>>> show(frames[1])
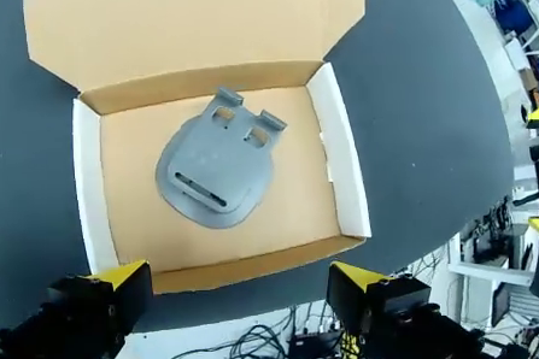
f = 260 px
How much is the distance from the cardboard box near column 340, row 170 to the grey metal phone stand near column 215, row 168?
~95 millimeters

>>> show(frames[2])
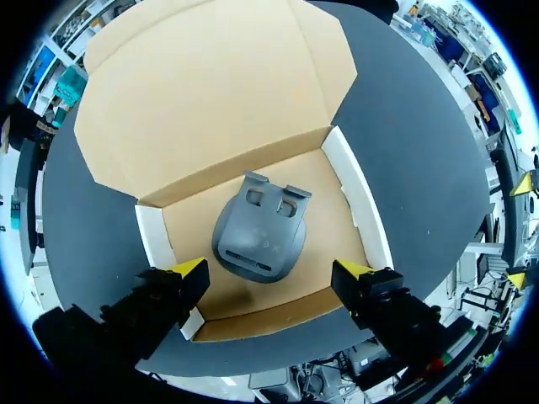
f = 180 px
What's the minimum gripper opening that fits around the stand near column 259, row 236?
About 82 millimeters, judging by the image.

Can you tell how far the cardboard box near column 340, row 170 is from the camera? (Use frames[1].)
185 millimeters.

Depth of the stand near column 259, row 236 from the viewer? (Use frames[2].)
Maybe 143 millimeters.

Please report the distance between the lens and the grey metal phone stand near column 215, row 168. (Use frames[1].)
I'd say 179 millimeters.

